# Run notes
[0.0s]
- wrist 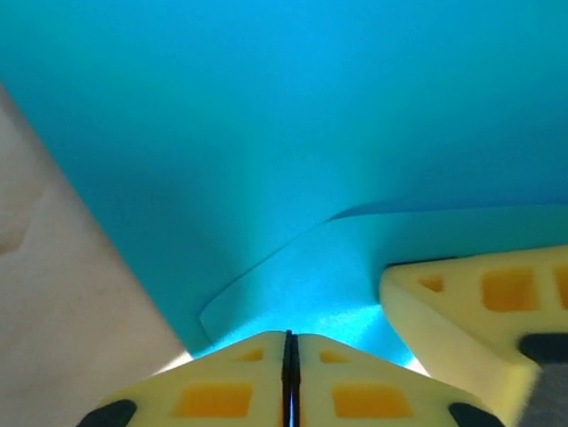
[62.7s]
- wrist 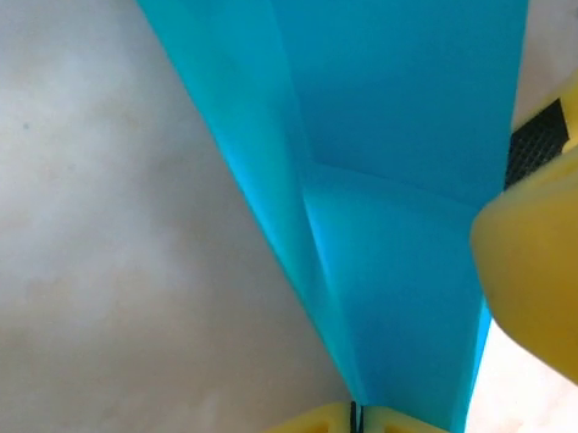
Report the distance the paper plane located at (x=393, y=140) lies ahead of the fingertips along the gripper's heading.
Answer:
2.8cm
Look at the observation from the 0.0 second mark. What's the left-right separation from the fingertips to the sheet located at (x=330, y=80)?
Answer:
Right 0.8cm
